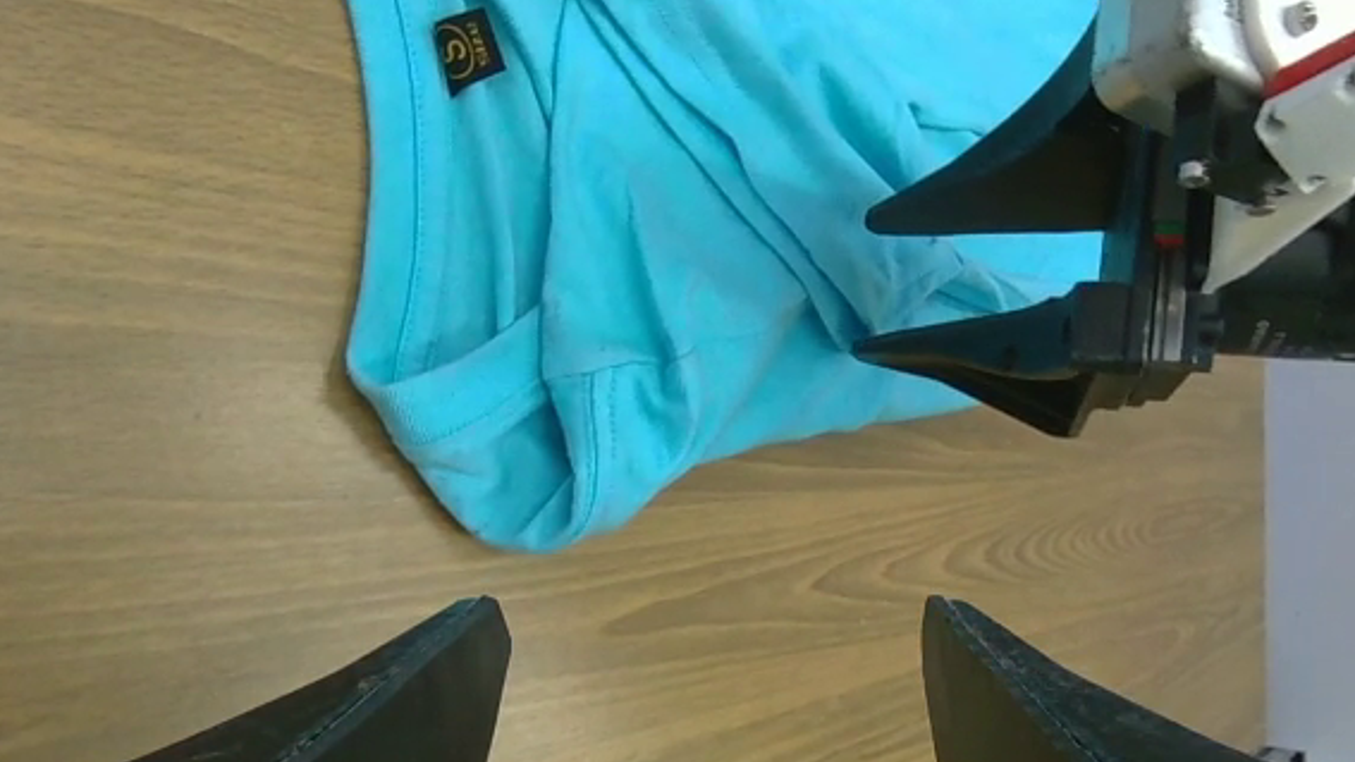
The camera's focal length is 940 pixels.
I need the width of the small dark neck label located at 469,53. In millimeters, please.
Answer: 15 millimeters
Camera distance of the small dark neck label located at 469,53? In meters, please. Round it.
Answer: 0.24 meters
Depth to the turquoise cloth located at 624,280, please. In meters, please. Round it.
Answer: 0.27 meters
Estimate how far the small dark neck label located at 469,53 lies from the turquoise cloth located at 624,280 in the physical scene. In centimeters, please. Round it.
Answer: 7 centimeters
